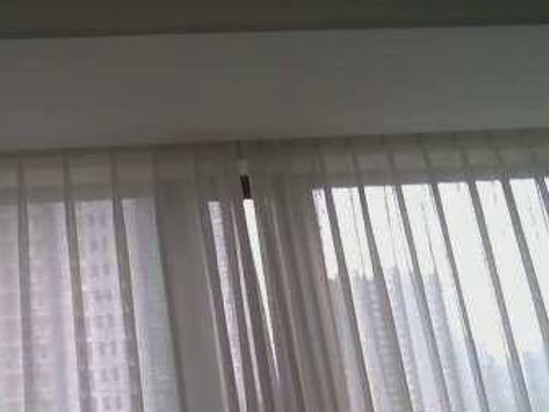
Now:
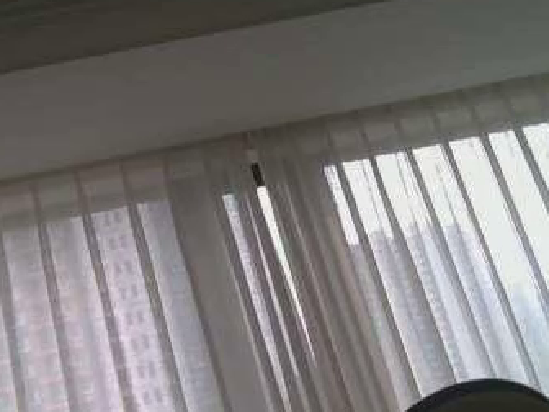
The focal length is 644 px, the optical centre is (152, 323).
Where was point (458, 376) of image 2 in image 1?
[415, 411]
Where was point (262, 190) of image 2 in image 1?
[248, 203]
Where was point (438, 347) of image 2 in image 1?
[401, 381]
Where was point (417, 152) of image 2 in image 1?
[405, 188]
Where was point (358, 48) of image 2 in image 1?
[362, 73]
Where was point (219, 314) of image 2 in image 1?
[189, 319]
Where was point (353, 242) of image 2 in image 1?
[331, 268]
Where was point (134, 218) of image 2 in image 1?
[118, 212]
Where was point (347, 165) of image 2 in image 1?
[335, 191]
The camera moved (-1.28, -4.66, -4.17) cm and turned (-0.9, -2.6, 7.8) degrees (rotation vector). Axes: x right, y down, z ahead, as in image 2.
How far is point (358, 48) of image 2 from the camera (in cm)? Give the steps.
Same point in image 1: (362, 73)
Lens distortion: small
Corrected for the turn = (362, 73) rotated by (0.9, 2.6, -7.8) degrees = (359, 29)
Shift in y = 29 − 48 = -19 px
Pixels from centre = 29 − 323 = -294 px
Depth = (focal length × move down − pixels from centre × move ahead) ÷ shift = (644 × (-4.66) − (-294) × (-4.17)) ÷ (-19) = (-3001.04 − 1225.98) ÷ (-19) = -4227.02 ÷ (-19) = 222.5 cm
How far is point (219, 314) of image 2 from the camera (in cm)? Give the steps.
Same point in image 1: (189, 319)
Lens distortion: small
Corrected for the turn = (189, 319) rotated by (0.9, 2.6, -7.8) degrees = (217, 302)
Shift in y = 302 − 314 = -12 px
Pixels from centre = 302 − 323 = -21 px
Depth = (focal length × move down − pixels from centre × move ahead) ÷ shift = (644 × (-4.66) − (-21) × (-4.17)) ÷ (-12) = (-3001.04 − 87.57) ÷ (-12) = -3088.61 ÷ (-12) = 257.4 cm
